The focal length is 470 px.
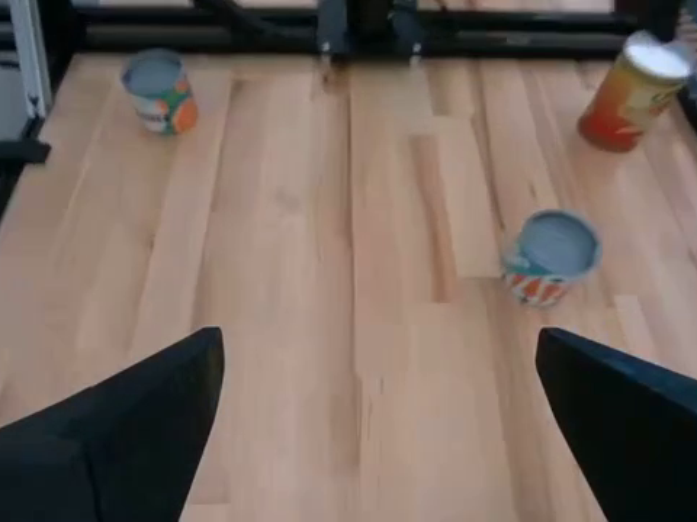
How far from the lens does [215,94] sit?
0.536 meters

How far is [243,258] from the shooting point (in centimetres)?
42.6

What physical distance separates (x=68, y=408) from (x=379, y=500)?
0.309m

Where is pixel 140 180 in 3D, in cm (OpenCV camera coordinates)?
(-20.8, -8.1, 46.8)

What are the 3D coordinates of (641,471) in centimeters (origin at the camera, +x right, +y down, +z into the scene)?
(4.8, 3.5, 7.6)

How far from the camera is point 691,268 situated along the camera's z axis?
439 millimetres

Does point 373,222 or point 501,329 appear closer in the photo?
point 501,329

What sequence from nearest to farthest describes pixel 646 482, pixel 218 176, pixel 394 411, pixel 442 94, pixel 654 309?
pixel 646 482 → pixel 394 411 → pixel 654 309 → pixel 218 176 → pixel 442 94

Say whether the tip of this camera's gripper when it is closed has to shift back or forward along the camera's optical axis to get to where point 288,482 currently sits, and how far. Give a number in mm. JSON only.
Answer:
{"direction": "forward", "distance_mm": 224}

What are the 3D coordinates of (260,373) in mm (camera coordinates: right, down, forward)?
(-70, 89, 372)

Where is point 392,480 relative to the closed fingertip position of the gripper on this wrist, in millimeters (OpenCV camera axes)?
(22, 139, 228)

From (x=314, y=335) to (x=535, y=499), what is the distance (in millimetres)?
203

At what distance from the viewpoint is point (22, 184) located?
46.0cm

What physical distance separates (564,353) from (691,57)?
49.5 cm

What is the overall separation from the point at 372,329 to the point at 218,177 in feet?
0.725

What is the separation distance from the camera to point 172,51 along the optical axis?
1.876 feet

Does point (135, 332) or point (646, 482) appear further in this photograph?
point (135, 332)

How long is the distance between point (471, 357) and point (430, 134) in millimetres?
254

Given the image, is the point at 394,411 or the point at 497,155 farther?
the point at 497,155

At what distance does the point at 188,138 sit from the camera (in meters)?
0.500

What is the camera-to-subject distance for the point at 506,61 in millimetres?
585

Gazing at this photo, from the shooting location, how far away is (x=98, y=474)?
0.193 feet

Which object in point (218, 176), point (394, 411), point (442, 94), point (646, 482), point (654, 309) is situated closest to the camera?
point (646, 482)

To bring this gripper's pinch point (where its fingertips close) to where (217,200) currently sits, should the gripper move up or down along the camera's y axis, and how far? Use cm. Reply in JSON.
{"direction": "up", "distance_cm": 7.8}

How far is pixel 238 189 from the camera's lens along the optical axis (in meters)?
0.468

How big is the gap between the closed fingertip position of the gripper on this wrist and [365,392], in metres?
0.272

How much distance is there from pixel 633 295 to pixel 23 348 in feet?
1.716
